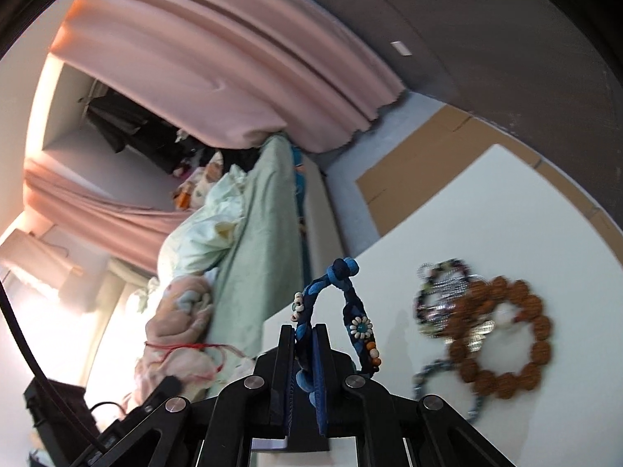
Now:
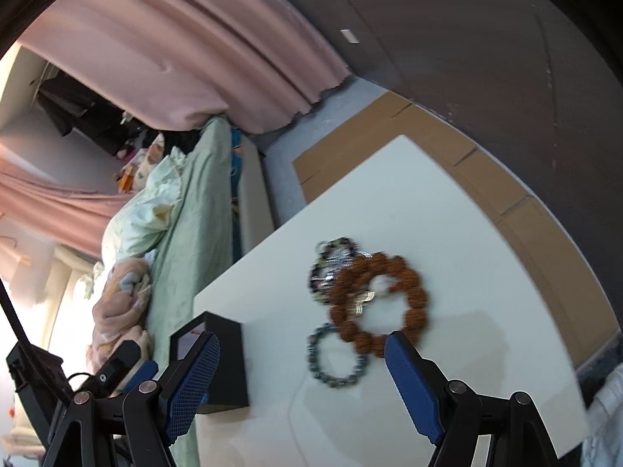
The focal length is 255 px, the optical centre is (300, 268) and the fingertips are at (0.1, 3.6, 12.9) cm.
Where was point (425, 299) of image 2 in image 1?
[549, 329]
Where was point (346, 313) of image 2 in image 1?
[466, 349]
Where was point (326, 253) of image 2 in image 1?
[433, 277]
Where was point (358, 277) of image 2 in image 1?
[479, 305]
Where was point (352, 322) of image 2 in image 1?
[472, 359]
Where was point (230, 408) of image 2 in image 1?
[304, 450]
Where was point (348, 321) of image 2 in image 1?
[469, 358]
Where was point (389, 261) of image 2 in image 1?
[511, 286]
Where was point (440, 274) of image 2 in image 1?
[560, 299]
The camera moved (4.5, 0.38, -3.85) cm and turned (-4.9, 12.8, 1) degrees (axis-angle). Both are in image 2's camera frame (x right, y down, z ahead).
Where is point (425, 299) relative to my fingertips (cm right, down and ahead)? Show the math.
Match in image 1: (549, 329)
Lens distortion: too large to triangulate
Depth ≈ 17.9 cm
Right of the camera ≈ 9.7 cm
Down from the camera ≈ 2.4 cm
From the fingertips = (right, down, depth) - fingertips = (9.7, 2.4, 17.9) - (0.1, 3.6, 12.9) = (9.6, -1.2, 5.0) cm
Between the fingers? no
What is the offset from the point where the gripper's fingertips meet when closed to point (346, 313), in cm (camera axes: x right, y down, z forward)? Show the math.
Match in image 1: (466, 349)
Lens distortion: too large to triangulate
Depth ≈ 21.2 cm
Right of the camera ≈ 3.9 cm
Down from the camera ≈ 3.9 cm
From the fingertips = (right, down, depth) - fingertips = (3.9, 3.9, 21.2) - (0.1, 3.6, 12.9) = (3.8, 0.3, 8.3) cm
Between the fingers? no
